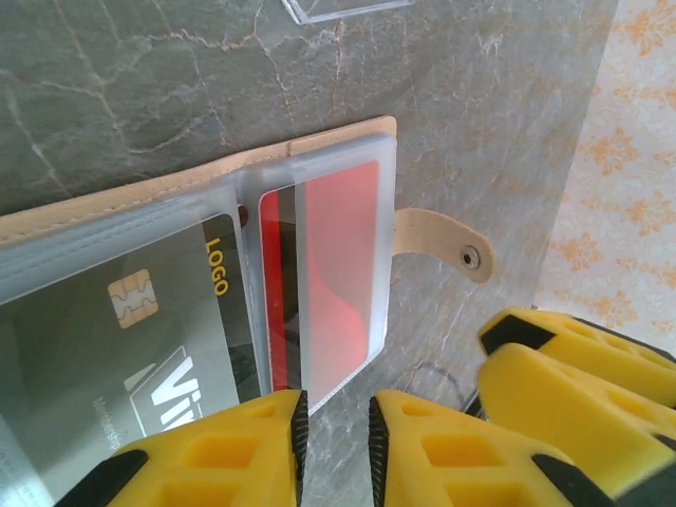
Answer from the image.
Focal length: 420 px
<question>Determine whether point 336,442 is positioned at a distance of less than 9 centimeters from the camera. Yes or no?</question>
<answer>No.</answer>
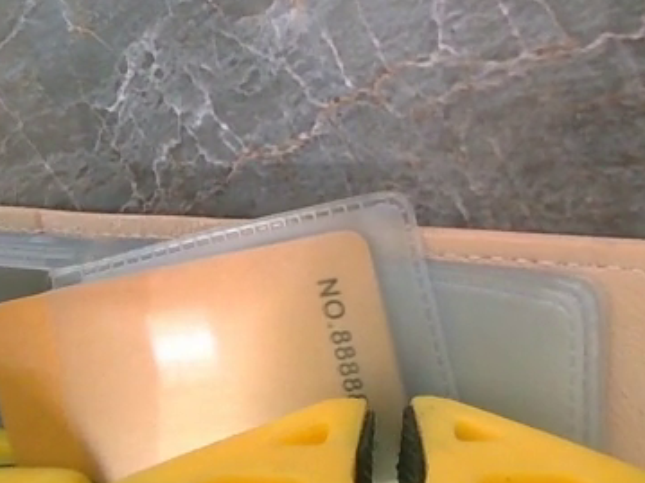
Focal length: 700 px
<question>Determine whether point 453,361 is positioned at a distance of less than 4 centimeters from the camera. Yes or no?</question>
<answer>No.</answer>
